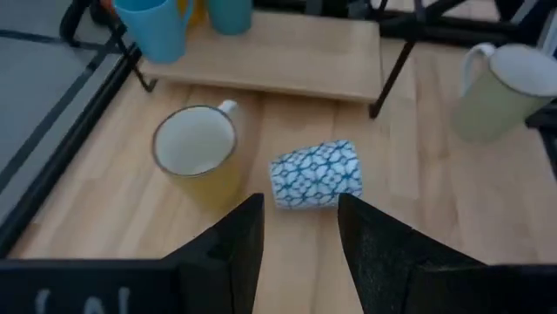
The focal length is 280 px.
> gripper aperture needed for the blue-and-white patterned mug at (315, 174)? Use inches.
4.2 inches
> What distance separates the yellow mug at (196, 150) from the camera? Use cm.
31.6 centimetres
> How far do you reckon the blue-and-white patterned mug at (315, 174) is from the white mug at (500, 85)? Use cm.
27.1 centimetres
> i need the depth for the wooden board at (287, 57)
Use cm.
48.6 centimetres
